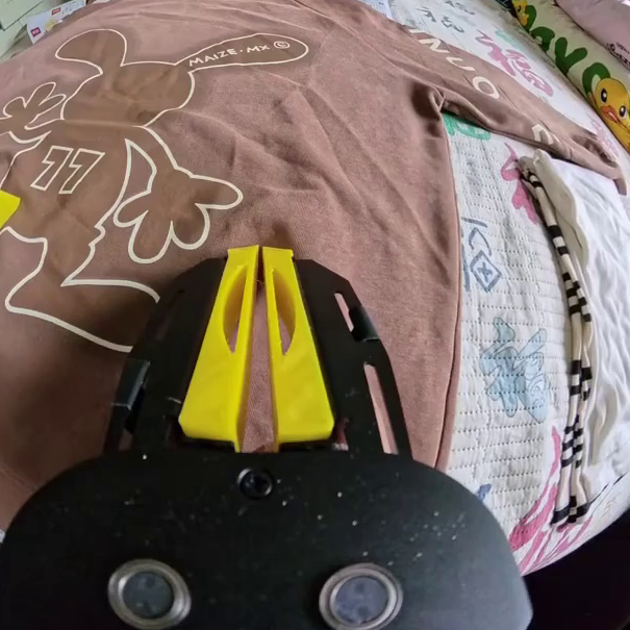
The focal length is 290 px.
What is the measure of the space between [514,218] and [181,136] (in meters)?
0.409

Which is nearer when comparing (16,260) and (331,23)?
(16,260)

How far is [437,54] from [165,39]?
0.495 meters

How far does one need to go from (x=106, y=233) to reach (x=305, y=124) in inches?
9.06

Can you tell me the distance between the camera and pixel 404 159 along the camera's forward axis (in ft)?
0.961

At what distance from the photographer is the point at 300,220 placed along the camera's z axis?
0.240 metres

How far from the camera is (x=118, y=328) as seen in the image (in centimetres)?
18.5

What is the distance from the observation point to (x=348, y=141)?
0.278 m

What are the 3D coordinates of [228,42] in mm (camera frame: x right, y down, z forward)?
(-109, -388, 287)

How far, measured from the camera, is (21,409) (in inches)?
5.85

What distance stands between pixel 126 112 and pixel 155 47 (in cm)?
16.6

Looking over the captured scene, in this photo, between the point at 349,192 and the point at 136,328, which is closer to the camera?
the point at 136,328

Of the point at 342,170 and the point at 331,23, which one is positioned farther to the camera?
the point at 331,23

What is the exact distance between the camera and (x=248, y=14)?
0.320 meters

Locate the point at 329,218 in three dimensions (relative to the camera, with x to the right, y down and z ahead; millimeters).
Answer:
(14, -84, 248)

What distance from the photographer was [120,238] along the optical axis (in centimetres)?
19.8

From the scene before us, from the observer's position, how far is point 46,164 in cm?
19.0

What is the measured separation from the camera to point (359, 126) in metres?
0.289

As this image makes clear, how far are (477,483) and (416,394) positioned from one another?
13.2cm

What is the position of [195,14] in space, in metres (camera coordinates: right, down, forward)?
(-0.187, -0.516, 0.300)

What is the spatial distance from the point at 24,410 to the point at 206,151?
0.281 metres
